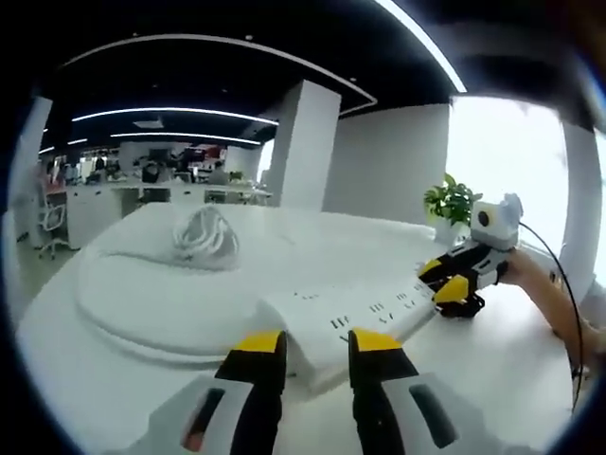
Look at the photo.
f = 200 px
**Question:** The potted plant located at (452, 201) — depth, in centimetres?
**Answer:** It's roughly 81.0 cm from the lens.

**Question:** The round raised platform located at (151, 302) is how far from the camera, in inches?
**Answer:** It's 5.2 in away.

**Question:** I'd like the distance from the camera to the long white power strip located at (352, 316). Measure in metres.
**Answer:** Looks like 0.139 m.

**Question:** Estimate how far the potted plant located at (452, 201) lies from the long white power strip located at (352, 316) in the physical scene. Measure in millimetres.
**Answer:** Estimated: 976 mm.

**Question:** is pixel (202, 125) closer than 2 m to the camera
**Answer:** no

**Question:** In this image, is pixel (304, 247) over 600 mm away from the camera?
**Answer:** no

